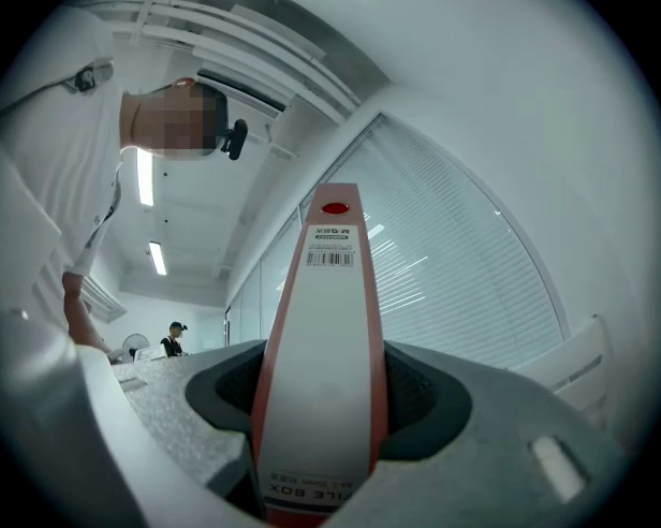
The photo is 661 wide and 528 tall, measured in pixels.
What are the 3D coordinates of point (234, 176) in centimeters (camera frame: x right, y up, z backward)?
(-137.6, 126.6, -195.5)

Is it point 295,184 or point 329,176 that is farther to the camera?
point 295,184

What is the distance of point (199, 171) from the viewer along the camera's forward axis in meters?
1.71

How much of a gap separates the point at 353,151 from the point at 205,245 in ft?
10.78

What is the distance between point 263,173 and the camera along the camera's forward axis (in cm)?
204.5

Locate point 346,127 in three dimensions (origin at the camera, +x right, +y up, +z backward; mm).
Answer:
(146, 1215, -1184)

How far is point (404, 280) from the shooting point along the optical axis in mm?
672

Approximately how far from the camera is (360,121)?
1.06 metres

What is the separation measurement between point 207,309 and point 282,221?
3486 millimetres

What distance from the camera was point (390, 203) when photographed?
797 mm

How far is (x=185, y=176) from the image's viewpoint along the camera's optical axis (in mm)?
1681

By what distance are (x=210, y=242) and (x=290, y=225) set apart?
227.5 cm

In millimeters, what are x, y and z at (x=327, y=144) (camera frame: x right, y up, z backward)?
(-19, 1153, -1352)

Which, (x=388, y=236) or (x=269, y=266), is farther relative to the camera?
(x=269, y=266)

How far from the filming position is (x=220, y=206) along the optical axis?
7.442 ft

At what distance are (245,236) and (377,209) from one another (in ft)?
9.30

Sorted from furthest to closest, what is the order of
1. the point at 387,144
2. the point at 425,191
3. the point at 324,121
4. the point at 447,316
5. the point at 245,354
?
the point at 324,121, the point at 387,144, the point at 425,191, the point at 447,316, the point at 245,354

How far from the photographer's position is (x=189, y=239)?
8.518 feet

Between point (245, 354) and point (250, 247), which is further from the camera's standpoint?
point (250, 247)

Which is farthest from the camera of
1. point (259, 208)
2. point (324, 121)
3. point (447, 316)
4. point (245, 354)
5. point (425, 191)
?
point (259, 208)

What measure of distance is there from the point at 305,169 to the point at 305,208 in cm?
50.0

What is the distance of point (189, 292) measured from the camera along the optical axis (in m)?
3.33

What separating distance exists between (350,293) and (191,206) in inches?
125.75
